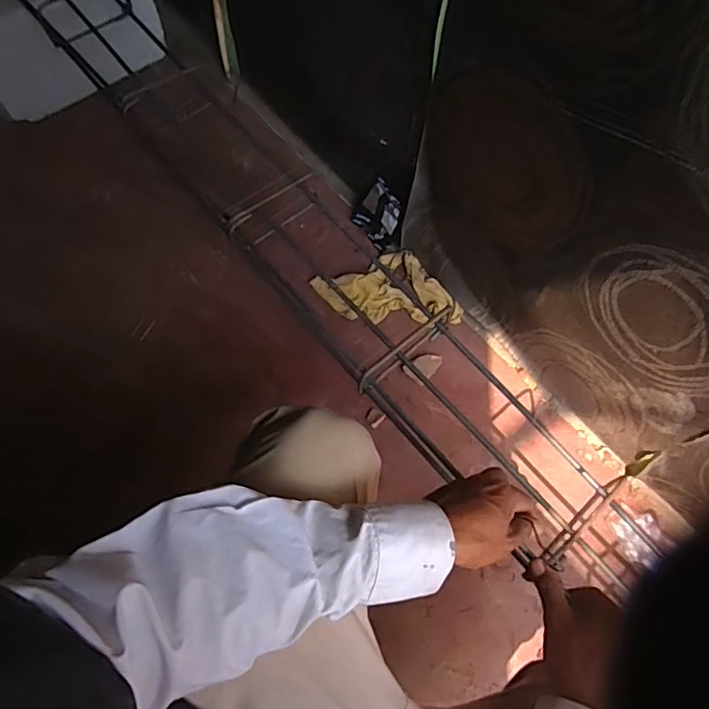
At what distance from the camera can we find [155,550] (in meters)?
0.347

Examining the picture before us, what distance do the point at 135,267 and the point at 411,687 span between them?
0.779m

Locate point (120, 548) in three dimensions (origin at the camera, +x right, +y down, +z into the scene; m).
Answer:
(-0.150, 0.125, 0.341)

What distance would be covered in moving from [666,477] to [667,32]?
59.2cm

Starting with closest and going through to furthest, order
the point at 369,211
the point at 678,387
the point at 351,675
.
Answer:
the point at 351,675, the point at 678,387, the point at 369,211

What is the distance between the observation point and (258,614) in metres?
0.351

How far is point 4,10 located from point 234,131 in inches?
17.77

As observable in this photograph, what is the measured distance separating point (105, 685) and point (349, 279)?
2.444 ft

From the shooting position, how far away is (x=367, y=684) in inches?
16.51

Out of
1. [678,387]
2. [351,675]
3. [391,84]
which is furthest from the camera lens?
[391,84]

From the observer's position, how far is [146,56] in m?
1.023

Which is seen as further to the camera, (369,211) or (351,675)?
(369,211)

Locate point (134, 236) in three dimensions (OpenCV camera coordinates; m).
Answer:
(-0.381, -0.204, 0.919)

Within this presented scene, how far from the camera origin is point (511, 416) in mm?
858

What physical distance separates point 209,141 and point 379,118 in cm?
32.3

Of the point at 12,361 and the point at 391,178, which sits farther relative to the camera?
the point at 391,178

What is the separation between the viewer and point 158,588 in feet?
1.103

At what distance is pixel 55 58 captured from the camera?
1.054m

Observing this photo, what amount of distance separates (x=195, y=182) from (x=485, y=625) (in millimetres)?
868

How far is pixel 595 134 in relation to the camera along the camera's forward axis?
53.3 centimetres

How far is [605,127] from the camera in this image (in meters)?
0.519

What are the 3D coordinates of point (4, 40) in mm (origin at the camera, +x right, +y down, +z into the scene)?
(-639, -574, 972)

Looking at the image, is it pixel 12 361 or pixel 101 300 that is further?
pixel 101 300
